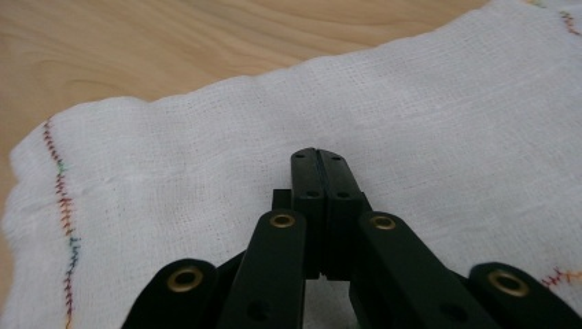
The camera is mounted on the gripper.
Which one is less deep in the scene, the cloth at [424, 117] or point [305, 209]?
point [305, 209]
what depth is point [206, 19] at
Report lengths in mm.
185 mm
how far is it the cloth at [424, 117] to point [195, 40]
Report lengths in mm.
137 mm
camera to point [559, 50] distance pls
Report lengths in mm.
149 mm
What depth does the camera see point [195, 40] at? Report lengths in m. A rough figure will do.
0.18 m
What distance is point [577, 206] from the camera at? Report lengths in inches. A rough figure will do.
5 in
